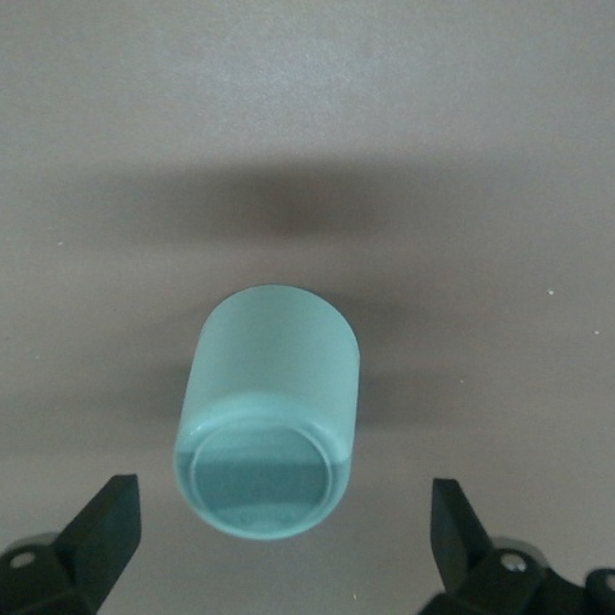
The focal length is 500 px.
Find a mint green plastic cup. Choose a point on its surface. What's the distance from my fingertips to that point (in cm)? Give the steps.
Where the fingertips would meet: at (290, 490), depth ~ 16.4 cm
Mint green plastic cup: at (264, 442), depth ~ 14.9 cm
Forward = object depth - fingertip depth = 14.9 - 16.4 = -1.5 cm
Right of the fingertips ~ -0.7 cm
Down from the fingertips ~ -2.0 cm
Total distance = sqrt(forward**2 + right**2 + down**2) = sqrt((-1.5)**2 + (-0.7)**2 + (-2.0)**2) = 2.6 cm
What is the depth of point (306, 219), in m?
0.21
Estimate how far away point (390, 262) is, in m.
0.22
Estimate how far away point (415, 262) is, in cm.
21.7
